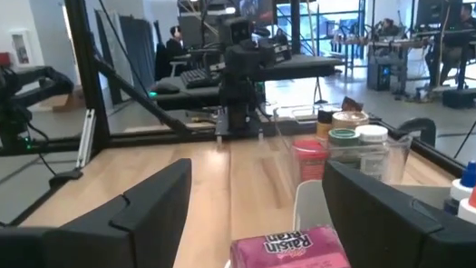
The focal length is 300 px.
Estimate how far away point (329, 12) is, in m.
4.667
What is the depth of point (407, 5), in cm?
446.3
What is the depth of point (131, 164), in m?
0.656
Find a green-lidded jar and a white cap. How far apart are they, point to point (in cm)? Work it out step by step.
Green-lidded jar: pixel (343, 136), depth ~ 41.4 cm
White cap: pixel (374, 133), depth ~ 41.5 cm
Difference in the image plane ~ 4.5 cm
Depth difference = 41.5 - 41.4 = 0.1 cm
Straight-line distance = sqrt(difference in the image plane**2 + depth difference**2) = sqrt(4.5**2 + 0.1**2) = 4.5 cm
